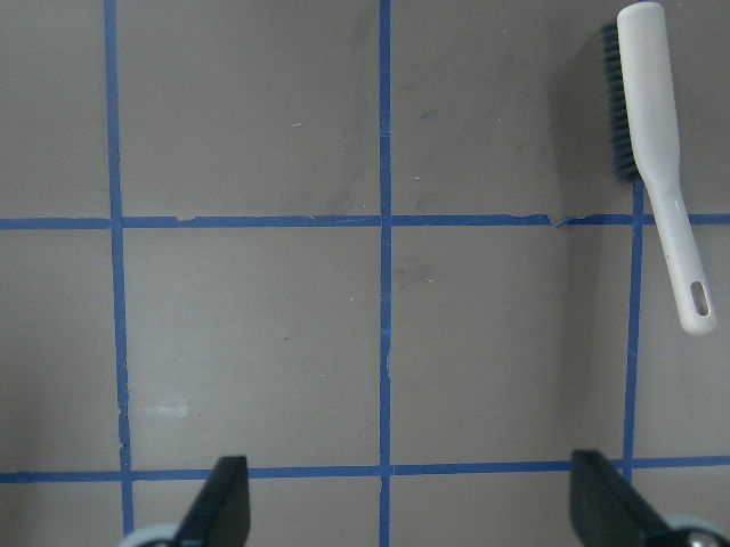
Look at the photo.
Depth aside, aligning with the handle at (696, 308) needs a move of 25 cm right and 0 cm up.
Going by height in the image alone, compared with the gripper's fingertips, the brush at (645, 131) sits higher.
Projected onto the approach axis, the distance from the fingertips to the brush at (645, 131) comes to 30 cm.
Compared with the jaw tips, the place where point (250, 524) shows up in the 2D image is lower.
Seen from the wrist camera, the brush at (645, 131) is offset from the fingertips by 21 cm right.
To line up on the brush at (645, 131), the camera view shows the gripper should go up.
